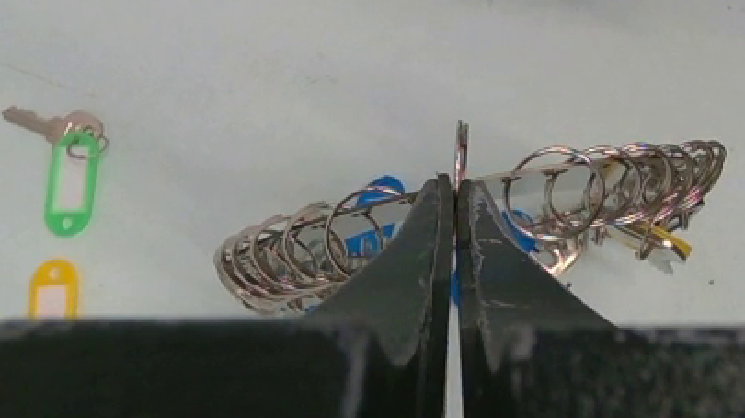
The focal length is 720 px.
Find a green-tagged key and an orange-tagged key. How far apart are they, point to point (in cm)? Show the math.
Green-tagged key: at (78, 150), depth: about 34.0 cm
Orange-tagged key: at (54, 280), depth: about 32.3 cm
Difference in the image plane: about 5.8 cm
Depth difference = 34.0 - 32.3 = 1.7 cm
Distance = sqrt(difference in the image plane^2 + depth difference^2) = sqrt(5.8^2 + 1.7^2) = 6.0 cm
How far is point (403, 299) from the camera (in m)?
0.087
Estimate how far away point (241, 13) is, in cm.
35.7
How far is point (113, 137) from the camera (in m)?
0.343
